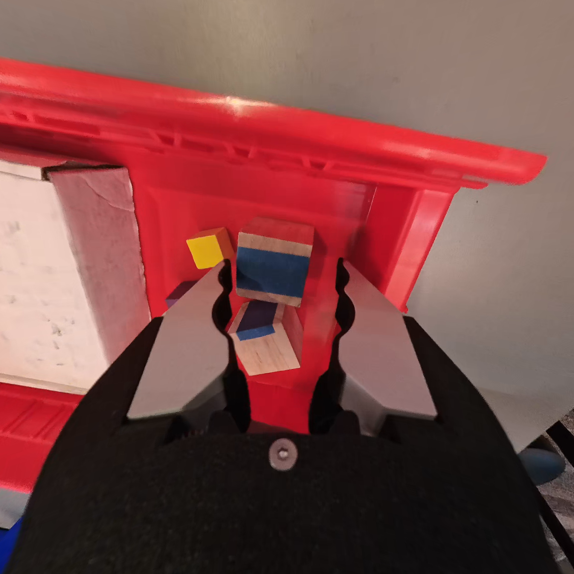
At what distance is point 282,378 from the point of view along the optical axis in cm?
22.4

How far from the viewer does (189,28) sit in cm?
11.9

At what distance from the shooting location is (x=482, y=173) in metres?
0.05

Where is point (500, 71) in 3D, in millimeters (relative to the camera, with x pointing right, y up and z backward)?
(102, 103, -115)

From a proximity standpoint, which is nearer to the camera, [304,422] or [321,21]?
[321,21]

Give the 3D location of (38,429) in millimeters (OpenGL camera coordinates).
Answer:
(-182, -104, -176)

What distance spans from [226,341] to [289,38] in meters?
0.14

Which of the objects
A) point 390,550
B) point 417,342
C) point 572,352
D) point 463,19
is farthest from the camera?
point 572,352

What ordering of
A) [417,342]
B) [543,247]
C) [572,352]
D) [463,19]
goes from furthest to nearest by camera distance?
[572,352]
[543,247]
[463,19]
[417,342]

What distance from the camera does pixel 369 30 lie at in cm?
11.3

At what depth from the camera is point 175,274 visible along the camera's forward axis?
0.602 ft

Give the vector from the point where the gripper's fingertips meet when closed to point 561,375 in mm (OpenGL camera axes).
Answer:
(219, -85, -39)

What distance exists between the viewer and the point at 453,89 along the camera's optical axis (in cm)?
12.0

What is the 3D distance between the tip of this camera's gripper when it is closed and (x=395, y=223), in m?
0.07

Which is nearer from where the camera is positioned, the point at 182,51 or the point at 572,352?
the point at 182,51

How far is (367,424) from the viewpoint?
6.8cm

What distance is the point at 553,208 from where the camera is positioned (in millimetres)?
139

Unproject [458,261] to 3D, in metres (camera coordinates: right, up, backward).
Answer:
(0.113, 0.017, -0.159)

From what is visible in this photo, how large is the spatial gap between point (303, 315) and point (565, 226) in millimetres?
169

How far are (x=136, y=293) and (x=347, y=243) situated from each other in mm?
158

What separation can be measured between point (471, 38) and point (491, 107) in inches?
1.25

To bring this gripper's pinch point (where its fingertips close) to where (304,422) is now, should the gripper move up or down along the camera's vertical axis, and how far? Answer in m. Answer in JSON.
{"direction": "down", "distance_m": 0.131}

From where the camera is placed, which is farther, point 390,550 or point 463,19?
point 463,19

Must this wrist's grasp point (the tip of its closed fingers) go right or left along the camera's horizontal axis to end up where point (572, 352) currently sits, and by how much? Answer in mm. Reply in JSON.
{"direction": "right", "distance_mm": 215}

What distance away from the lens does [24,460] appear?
161 mm

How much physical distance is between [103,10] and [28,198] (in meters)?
0.10
